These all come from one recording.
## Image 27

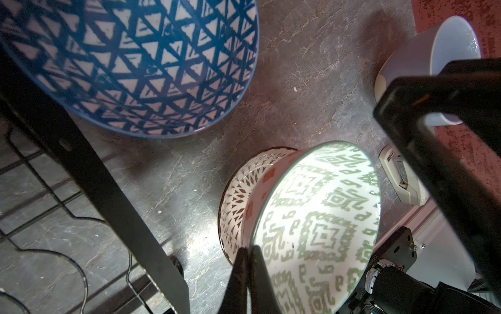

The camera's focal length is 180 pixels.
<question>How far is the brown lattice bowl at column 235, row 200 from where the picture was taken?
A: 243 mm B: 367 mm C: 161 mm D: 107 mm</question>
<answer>C</answer>
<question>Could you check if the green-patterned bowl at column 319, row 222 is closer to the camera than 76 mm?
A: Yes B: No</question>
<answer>B</answer>
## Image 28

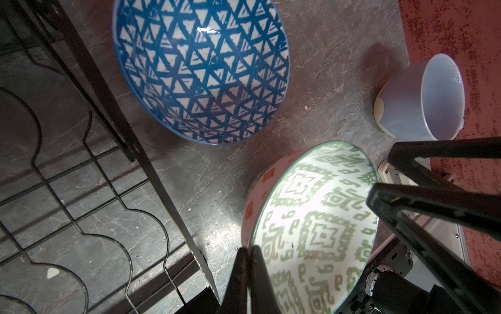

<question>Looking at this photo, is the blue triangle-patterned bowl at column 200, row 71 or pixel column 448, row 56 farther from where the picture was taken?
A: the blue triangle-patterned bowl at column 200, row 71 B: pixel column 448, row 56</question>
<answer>B</answer>
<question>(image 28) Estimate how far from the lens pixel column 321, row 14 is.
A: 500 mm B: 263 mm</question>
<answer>B</answer>
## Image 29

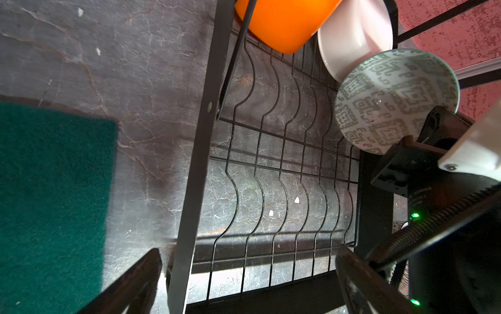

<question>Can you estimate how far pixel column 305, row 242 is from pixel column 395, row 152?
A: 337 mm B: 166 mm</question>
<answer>B</answer>
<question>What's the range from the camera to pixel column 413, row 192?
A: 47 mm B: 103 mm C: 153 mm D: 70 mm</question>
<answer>C</answer>
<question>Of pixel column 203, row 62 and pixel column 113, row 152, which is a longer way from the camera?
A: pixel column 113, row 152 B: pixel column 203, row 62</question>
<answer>B</answer>
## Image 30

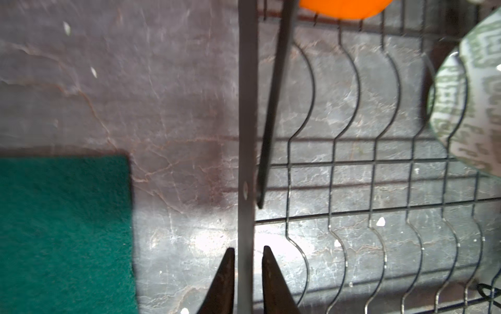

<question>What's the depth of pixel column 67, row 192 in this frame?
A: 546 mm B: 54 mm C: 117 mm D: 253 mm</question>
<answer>C</answer>
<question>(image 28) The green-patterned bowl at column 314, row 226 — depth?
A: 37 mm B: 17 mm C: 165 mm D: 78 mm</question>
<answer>C</answer>
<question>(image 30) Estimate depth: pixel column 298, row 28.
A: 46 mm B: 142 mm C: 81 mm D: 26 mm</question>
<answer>B</answer>
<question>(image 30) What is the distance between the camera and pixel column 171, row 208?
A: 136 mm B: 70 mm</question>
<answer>A</answer>
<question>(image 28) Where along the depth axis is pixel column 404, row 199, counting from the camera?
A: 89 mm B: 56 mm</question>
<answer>A</answer>
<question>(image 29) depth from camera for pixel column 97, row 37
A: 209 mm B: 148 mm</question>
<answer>B</answer>
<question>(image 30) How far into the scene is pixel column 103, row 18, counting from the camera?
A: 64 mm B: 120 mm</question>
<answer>B</answer>
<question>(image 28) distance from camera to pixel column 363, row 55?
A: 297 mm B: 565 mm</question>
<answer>A</answer>
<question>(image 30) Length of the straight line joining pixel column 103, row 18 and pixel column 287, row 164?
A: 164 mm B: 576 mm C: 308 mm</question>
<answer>A</answer>
